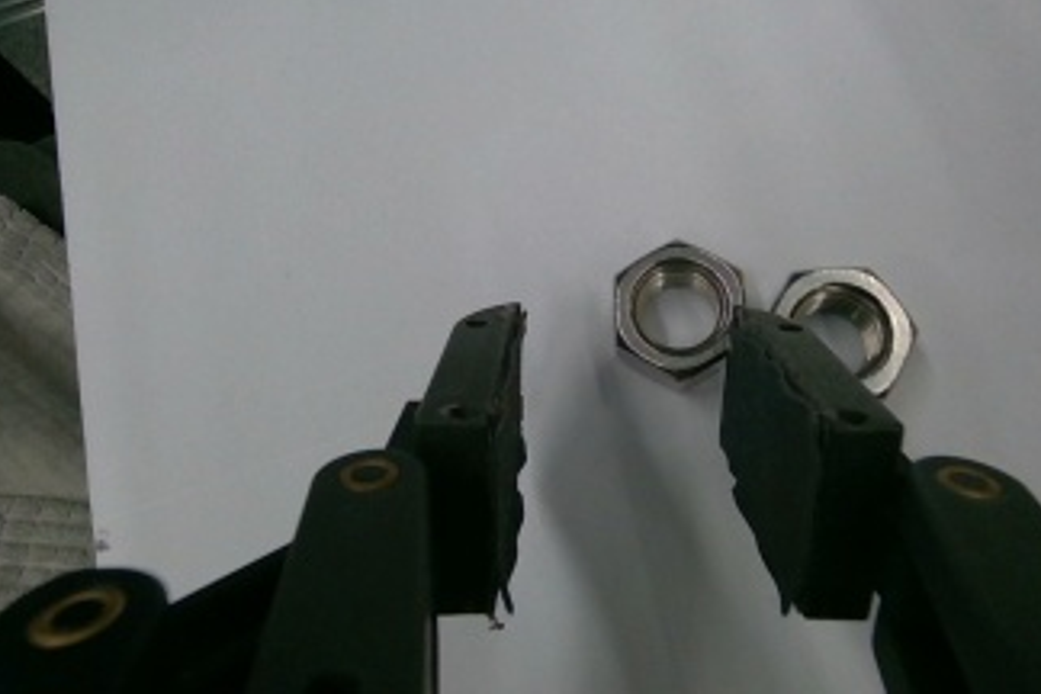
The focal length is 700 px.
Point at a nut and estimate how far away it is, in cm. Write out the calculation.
Position in the image: (682, 268)
Opposite edges: (649, 370), (696, 247)
Size in the image = sqrt((696 - 649)^2 + (370 - 247)^2) = 132 px
True size: about 2.1 cm
Distance from the camera = focal length * true size / size in the image = 700 * 2.1 / 132 = 11.1 cm
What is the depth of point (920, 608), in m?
0.062
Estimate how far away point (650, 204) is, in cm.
12.7
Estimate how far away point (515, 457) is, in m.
0.087
